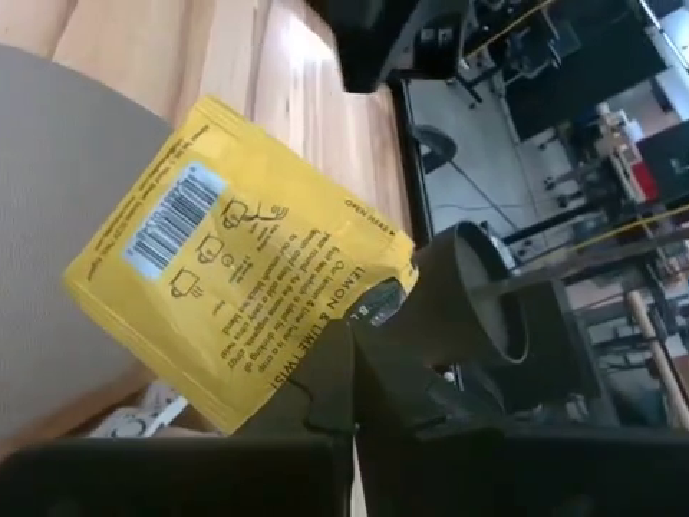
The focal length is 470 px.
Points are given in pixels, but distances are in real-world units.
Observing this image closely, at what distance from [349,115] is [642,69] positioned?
4.915m

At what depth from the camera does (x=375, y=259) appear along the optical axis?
0.113 metres

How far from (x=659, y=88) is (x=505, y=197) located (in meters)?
1.549

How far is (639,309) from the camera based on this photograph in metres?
2.385

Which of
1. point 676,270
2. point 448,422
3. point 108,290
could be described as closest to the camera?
point 448,422

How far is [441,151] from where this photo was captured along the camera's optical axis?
65.9cm

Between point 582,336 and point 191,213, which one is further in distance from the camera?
point 582,336

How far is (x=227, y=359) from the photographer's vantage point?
0.108m

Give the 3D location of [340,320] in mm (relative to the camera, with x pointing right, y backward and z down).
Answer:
(-1, -105, 14)

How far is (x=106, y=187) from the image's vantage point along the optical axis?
0.807 ft

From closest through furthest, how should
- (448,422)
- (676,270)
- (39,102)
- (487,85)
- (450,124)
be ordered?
1. (448,422)
2. (39,102)
3. (676,270)
4. (450,124)
5. (487,85)

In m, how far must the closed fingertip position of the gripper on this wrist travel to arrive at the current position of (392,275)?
0.019

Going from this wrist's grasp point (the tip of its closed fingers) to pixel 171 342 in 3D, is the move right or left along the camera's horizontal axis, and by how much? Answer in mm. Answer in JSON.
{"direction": "left", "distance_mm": 43}

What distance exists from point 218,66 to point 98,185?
17.6cm

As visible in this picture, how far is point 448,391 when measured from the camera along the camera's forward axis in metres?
0.072

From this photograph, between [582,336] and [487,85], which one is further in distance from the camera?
[487,85]

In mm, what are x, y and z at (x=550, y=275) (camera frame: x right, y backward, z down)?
(152, -359, 12)

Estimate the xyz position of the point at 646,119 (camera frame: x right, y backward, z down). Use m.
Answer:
(2.595, -4.229, -1.195)

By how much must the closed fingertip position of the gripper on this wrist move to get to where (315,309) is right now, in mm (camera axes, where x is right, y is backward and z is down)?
(-8, -1, -7)

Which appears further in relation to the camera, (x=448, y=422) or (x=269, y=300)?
(x=269, y=300)

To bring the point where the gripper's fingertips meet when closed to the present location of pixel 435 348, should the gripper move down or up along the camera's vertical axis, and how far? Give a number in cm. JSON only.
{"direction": "down", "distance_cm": 5.1}

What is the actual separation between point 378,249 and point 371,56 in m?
0.081

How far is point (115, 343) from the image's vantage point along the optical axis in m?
0.218

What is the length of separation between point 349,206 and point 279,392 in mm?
60

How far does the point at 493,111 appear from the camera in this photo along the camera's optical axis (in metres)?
5.307

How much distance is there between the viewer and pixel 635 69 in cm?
444.6

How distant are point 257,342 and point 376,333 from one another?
0.097 feet
